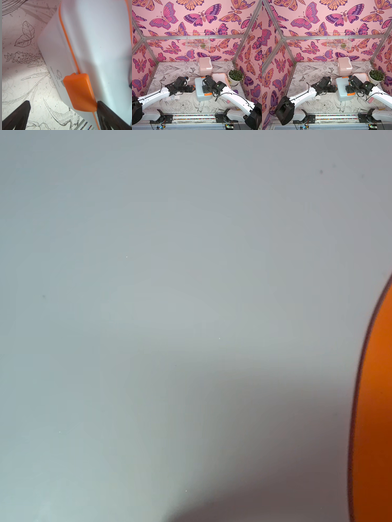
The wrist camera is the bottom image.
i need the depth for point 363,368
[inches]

Approx. 3.4 inches

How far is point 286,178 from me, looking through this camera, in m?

Approx. 0.098 meters

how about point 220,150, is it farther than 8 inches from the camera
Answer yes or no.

No

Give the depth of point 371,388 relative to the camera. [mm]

Approx. 85 millimeters

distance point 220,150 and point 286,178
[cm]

Approx. 2.0 centimeters

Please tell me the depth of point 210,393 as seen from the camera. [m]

Approx. 0.100 meters

